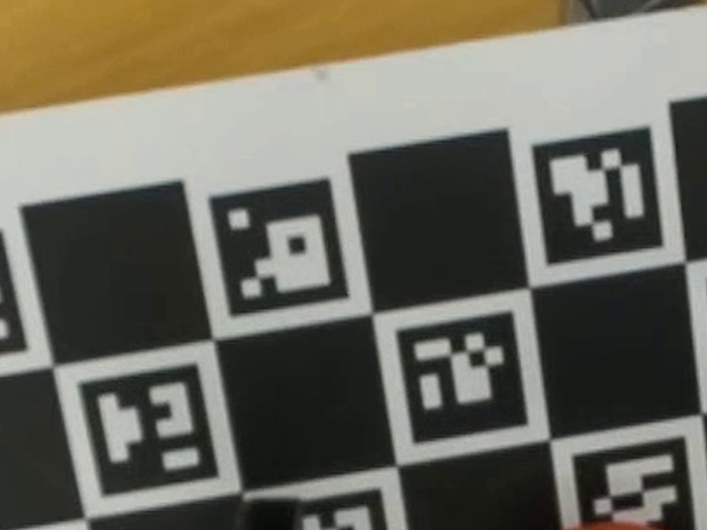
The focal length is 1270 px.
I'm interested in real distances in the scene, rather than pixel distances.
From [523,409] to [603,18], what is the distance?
0.05 meters

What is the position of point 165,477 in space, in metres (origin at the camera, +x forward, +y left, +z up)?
(0.161, 0.024, -0.027)

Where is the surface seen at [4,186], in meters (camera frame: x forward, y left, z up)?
(0.157, 0.042, 0.009)

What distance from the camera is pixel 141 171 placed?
0.515 ft

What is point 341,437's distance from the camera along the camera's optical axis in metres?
0.16

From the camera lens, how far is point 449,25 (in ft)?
0.58

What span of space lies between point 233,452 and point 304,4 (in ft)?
0.20

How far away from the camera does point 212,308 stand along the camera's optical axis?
0.521ft

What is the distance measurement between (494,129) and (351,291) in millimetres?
26

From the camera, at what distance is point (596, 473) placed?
0.534ft

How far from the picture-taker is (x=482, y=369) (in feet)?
0.53

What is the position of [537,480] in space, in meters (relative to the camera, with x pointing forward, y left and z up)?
(0.163, -0.024, -0.028)

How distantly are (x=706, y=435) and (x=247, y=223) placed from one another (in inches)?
2.55

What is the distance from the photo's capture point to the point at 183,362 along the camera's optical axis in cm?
15.9

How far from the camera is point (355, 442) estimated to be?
161 millimetres

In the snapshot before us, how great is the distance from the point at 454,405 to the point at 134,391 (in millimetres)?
40

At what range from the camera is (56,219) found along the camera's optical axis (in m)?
0.16

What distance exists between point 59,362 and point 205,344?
0.02 meters
